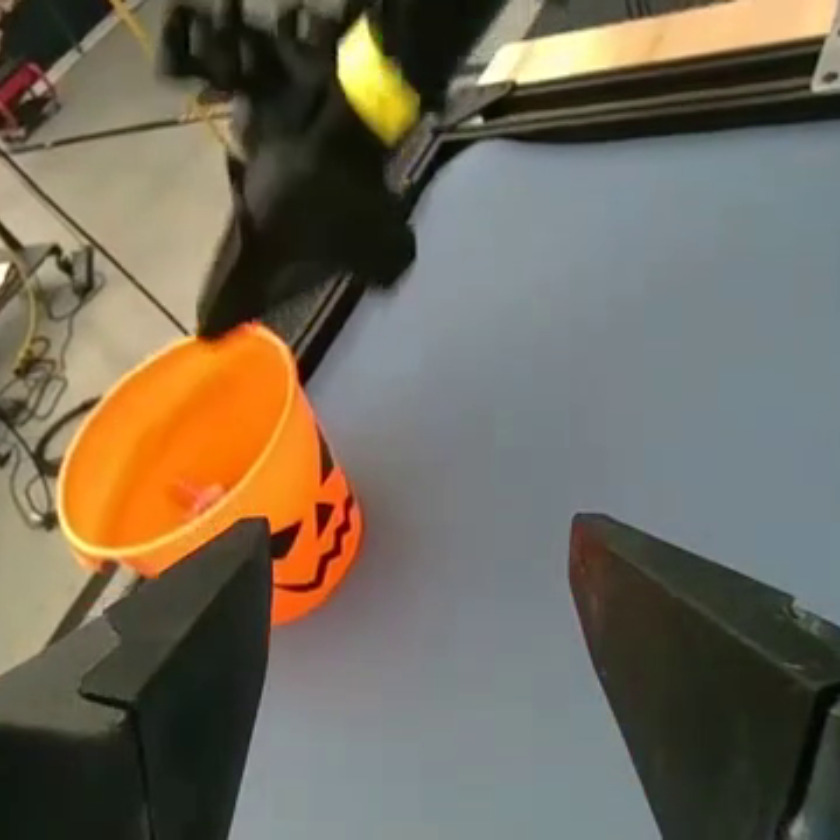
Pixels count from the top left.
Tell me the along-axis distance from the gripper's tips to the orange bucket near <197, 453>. About 33.7cm.
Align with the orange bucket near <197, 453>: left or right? Left.
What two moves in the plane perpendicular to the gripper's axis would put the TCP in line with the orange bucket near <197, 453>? 10.6cm to the left; 12.0cm down.
